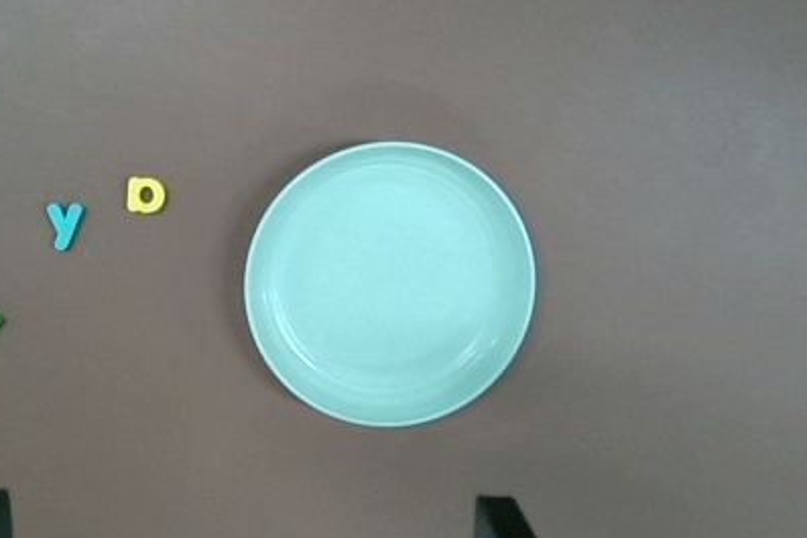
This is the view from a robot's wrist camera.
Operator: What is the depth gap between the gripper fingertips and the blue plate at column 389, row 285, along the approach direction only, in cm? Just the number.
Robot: 39.0
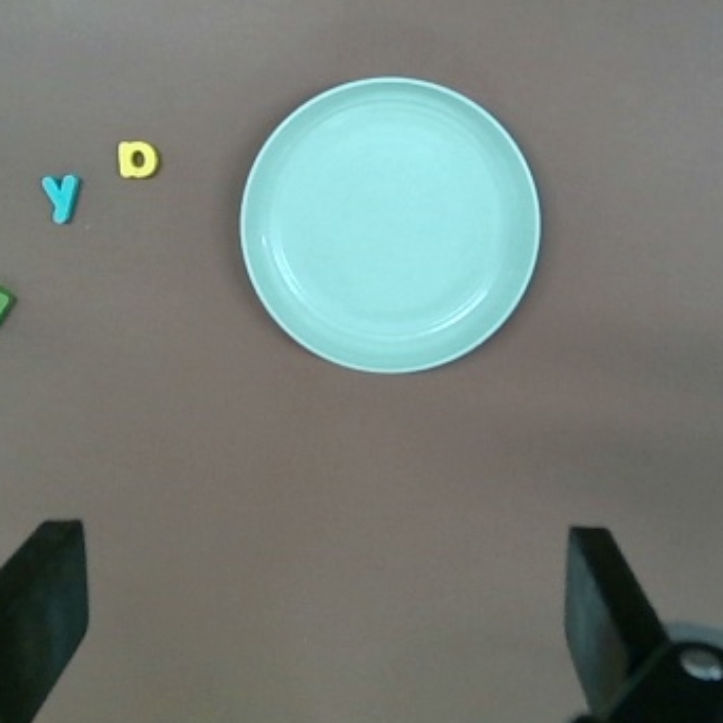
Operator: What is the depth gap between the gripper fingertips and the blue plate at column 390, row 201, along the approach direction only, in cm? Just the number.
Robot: 40.3
